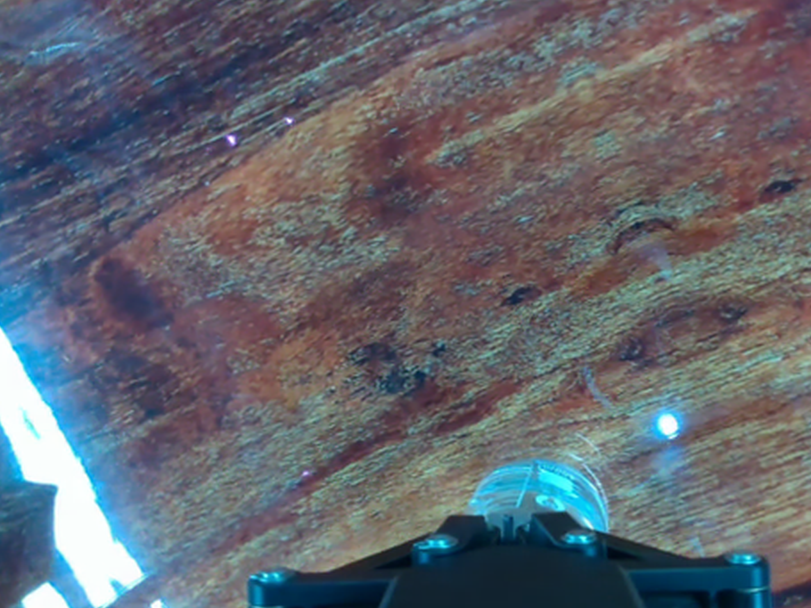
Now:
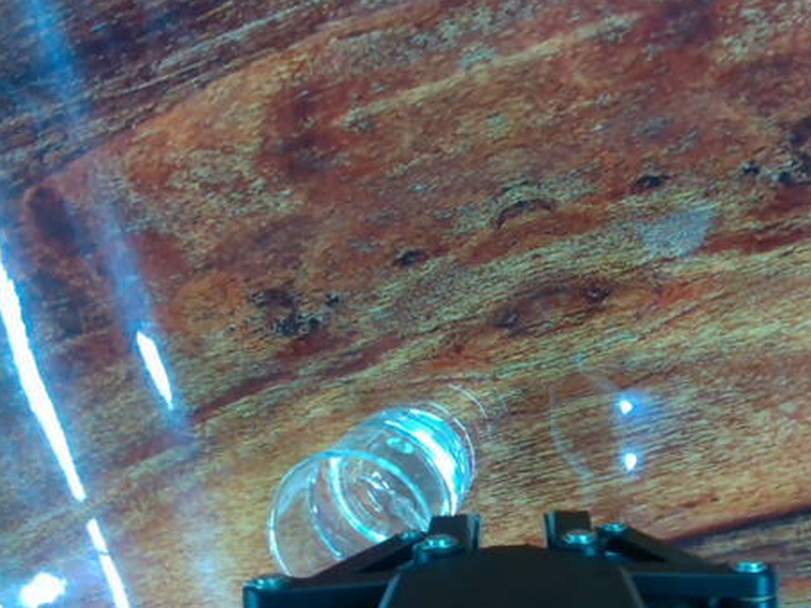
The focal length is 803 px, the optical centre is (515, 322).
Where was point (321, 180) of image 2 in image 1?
[417, 222]
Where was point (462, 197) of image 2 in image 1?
[573, 224]
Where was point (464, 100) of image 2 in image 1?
[567, 121]
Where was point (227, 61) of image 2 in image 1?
[305, 104]
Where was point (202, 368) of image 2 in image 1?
[302, 437]
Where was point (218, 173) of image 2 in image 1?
[304, 226]
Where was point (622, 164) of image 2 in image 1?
[749, 172]
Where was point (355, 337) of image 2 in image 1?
[466, 387]
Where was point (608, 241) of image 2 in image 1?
[739, 256]
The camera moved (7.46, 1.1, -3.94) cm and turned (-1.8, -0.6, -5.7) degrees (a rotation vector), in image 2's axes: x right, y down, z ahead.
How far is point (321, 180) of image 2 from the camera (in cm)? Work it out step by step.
In image 1: (417, 222)
Lens distortion: small
With the camera's turn undone = (417, 222) rotated by (1.8, 0.6, 5.7) degrees = (437, 188)
Shift in x = 437 - 321 = 116 px
Pixels from centre = 437 - 515 = -78 px
Depth = (focal length * move right - pixels from centre * move ahead) / shift = (803 * 7.46 - (-78) * (-3.94)) / 116 = (5990.38 - 307.32) / 116 = 5683.06 / 116 = 49.0 cm
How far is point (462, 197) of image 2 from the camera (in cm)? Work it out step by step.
In image 1: (573, 224)
Lens distortion: small
With the camera's turn undone = (573, 224) rotated by (1.8, 0.6, 5.7) degrees = (592, 205)
Shift in x = 592 - 462 = 130 px
Pixels from centre = 592 - 515 = 77 px
Depth = (focal length * move right - pixels from centre * move ahead) / shift = (803 * 7.46 - 77 * (-3.94)) / 130 = (5990.38 - (-303.38)) / 130 = 6293.76 / 130 = 48.4 cm
